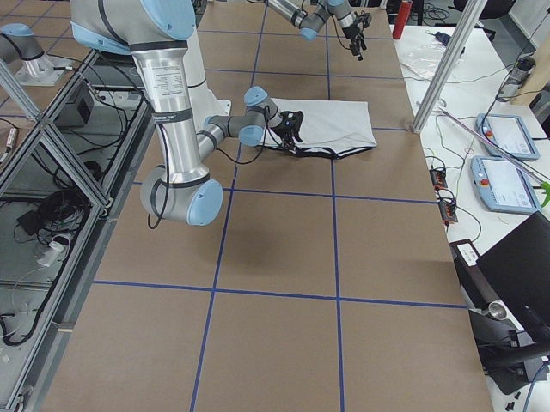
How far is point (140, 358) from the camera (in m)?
0.910
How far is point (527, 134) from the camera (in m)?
1.554
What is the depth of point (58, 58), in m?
1.792
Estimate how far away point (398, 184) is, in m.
1.271
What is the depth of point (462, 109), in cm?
170.4
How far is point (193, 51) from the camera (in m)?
1.174
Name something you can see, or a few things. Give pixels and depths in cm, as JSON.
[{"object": "aluminium frame post", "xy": [474, 14], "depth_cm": 101.2}, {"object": "clear plastic sheet", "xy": [424, 57], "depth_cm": 197.2}, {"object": "grey drink bottle", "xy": [525, 65], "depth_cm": 158.2}, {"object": "red cylinder bottle", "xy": [403, 13], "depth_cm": 199.0}, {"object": "black power adapter", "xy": [31, 222], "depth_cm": 197.9}, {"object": "aluminium frame rack", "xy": [70, 167], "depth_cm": 179.5}]
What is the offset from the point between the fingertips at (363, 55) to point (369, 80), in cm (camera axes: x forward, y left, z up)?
8.9, -5.6, -9.0
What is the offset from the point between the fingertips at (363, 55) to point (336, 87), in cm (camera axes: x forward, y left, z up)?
5.8, 12.2, -14.2
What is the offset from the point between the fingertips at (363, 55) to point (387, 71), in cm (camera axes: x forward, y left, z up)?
13.9, -16.9, -2.5
